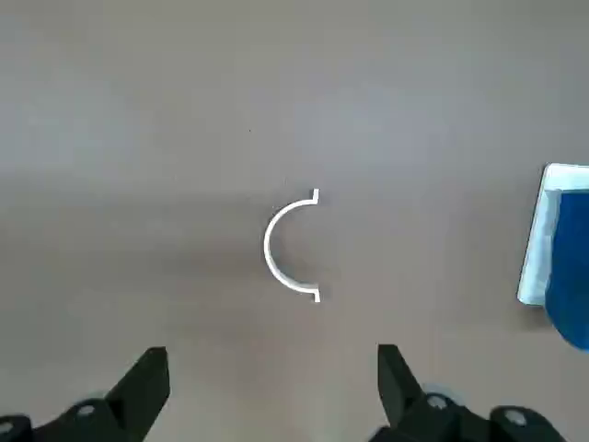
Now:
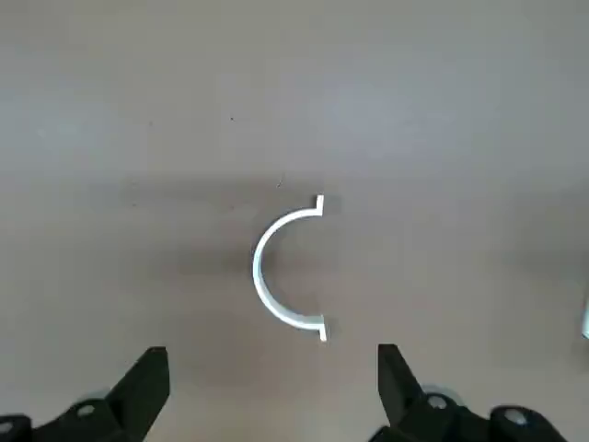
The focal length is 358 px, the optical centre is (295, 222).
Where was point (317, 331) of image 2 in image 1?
[313, 294]
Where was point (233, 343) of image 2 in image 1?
[247, 305]
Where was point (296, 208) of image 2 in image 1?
[297, 199]
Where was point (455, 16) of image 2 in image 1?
[413, 59]
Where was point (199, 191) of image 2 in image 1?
[224, 187]
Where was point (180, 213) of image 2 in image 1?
[209, 203]
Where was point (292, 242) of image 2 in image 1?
[294, 225]
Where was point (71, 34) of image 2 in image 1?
[132, 70]
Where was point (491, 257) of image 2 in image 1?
[445, 237]
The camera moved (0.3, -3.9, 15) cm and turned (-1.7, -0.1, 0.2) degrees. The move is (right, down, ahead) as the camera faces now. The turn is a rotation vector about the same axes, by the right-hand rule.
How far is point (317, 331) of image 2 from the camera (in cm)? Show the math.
In image 1: (313, 294)
Lens distortion: small
With the camera's turn undone = (313, 294) rotated by (1.7, 0.1, -0.2) degrees = (314, 283)
Shift in y = 283 - 331 = -48 px
Pixels from centre = 283 - 222 = 61 px
Depth = (focal length · move down - pixels from centre · move ahead) / shift = (358 · (-3.9) - 61 · 15) / (-48) = (-1396.2 - 915) / (-48) = -2311.2 / (-48) = 48.1 cm
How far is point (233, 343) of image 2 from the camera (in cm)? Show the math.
In image 1: (247, 305)
Lens distortion: small
With the camera's turn undone = (247, 305) rotated by (1.7, 0.1, -0.2) degrees = (248, 294)
Shift in y = 294 - 343 = -49 px
Pixels from centre = 294 - 222 = 72 px
Depth = (focal length · move down - pixels from centre · move ahead) / shift = (358 · (-3.9) - 72 · 15) / (-49) = (-1396.2 - 1080) / (-49) = -2476.2 / (-49) = 50.5 cm
